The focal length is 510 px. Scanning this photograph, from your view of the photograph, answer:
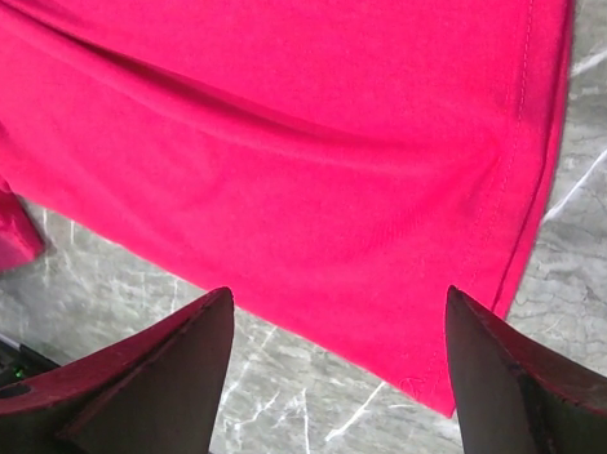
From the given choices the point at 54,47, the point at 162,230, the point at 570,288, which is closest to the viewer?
the point at 570,288

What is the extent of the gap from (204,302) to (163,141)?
200mm

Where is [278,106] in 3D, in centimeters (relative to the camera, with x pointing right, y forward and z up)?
(-1.2, 25.5, 6.0)

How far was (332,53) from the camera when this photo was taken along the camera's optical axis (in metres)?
0.226

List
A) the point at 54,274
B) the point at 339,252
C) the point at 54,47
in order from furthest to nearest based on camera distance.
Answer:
the point at 54,274
the point at 54,47
the point at 339,252

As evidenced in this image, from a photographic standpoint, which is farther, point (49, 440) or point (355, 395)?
point (355, 395)

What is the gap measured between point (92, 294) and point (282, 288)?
0.702ft

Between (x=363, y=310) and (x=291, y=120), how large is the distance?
11.2cm

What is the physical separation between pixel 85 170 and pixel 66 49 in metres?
0.086

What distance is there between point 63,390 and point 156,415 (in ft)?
0.071

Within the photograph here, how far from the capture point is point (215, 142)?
11.34 inches

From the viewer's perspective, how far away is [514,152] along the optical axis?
0.200 metres

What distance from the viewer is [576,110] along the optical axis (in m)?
0.184

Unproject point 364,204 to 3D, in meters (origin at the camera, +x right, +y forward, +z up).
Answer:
(0.031, 0.253, 0.011)

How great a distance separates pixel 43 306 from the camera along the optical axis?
51.0 centimetres

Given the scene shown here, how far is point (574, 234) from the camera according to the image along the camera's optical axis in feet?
0.672

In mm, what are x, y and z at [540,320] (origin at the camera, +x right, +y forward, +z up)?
(113, 231, -45)

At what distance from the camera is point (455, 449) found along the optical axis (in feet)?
0.991

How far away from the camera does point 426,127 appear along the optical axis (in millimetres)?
218

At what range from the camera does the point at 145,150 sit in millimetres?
323

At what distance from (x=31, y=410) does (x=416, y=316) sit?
225 mm

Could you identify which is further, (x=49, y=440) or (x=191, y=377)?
(x=191, y=377)

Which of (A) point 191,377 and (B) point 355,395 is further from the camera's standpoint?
(B) point 355,395
